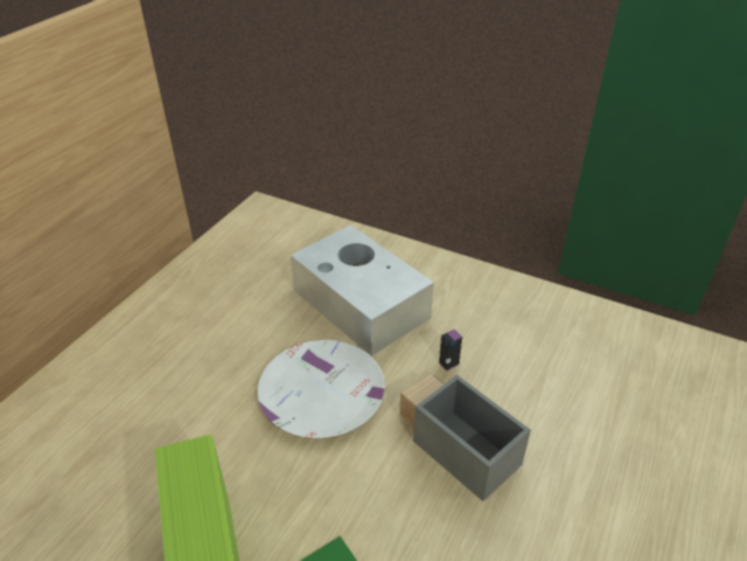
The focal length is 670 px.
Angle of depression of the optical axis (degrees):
40
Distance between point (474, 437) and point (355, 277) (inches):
11
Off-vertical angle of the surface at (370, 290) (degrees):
90
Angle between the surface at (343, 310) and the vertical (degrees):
0
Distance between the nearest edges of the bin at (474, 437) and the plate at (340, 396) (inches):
2
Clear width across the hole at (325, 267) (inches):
1
